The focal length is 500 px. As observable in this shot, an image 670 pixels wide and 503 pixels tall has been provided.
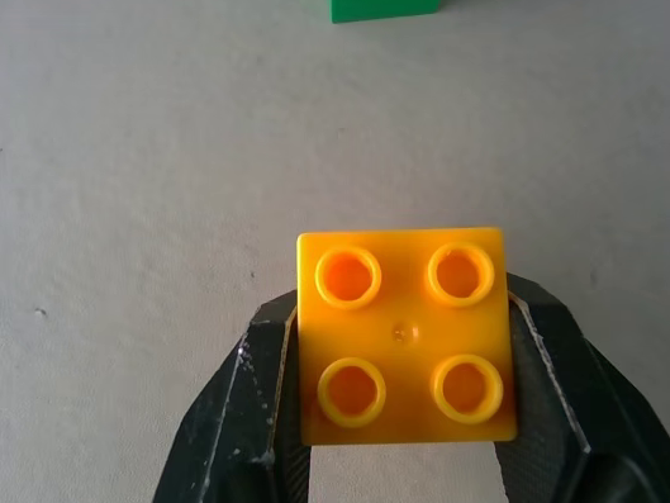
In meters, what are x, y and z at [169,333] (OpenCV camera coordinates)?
(-0.040, 0.020, 0.121)

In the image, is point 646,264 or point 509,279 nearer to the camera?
point 509,279

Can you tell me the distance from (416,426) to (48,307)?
0.10 metres

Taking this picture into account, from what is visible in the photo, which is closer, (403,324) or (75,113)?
(403,324)

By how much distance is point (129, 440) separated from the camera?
0.11m

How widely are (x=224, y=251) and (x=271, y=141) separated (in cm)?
3.3

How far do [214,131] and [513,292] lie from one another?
0.301ft

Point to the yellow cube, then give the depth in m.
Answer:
(402,335), 0.078 m

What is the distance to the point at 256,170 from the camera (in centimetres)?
13.4

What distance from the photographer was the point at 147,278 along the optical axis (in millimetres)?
126

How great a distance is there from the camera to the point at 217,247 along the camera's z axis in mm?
128

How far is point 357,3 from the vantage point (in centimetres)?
14.2

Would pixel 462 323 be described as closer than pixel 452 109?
Yes

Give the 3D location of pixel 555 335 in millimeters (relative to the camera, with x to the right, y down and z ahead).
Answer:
(32, 12, 71)

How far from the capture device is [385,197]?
0.13 m

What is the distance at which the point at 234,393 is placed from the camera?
2.63 inches

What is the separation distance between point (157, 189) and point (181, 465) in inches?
3.48

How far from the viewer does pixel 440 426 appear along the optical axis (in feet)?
0.24
